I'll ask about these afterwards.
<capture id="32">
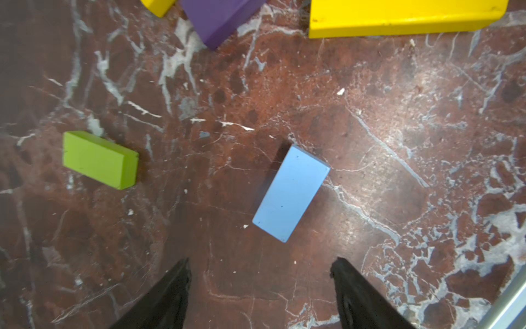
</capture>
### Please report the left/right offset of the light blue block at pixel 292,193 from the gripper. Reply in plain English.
Taken left-right from the claw, the light blue block at pixel 292,193 is located 0.021 m right.

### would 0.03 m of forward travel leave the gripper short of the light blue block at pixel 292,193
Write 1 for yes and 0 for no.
1

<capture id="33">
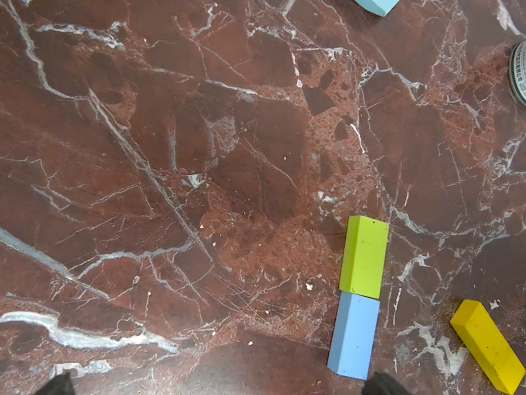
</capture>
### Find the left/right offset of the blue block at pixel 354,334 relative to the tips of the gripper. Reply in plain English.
Seen from the wrist camera, the blue block at pixel 354,334 is offset from the fingertips by 0.107 m right.

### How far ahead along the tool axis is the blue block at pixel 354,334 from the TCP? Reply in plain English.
The remaining forward travel before the fingers are even with the blue block at pixel 354,334 is 0.109 m.

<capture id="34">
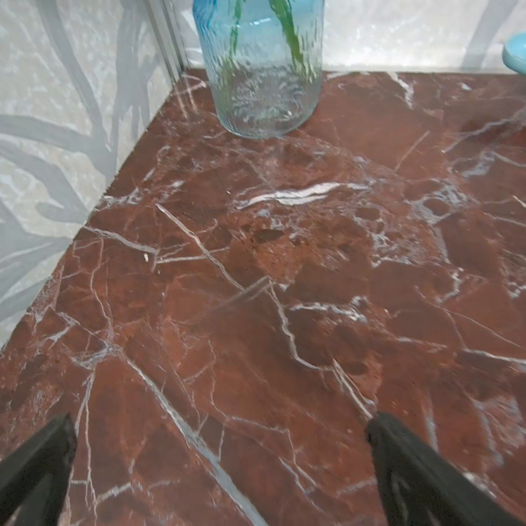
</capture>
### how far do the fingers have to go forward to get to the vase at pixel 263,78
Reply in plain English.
The approach depth from the fingertips to the vase at pixel 263,78 is about 0.280 m.

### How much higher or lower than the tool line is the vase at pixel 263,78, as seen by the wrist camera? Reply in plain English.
Measured in the wrist cam image, the vase at pixel 263,78's vertical distance from the end effector's aim line is 0.108 m up.

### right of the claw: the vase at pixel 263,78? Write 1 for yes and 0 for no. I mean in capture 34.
1

